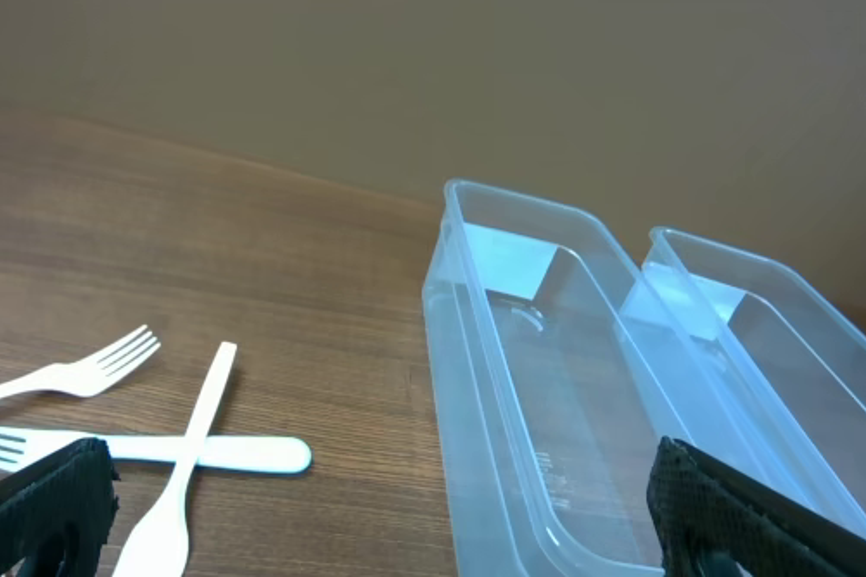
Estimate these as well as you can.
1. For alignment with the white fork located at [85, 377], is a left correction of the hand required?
Yep
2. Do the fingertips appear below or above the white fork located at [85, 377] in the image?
In the image, the fingertips are below the white fork located at [85, 377].
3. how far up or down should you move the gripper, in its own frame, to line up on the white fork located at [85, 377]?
It's 0.115 meters down.
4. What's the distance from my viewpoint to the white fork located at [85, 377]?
It's 0.302 meters away.
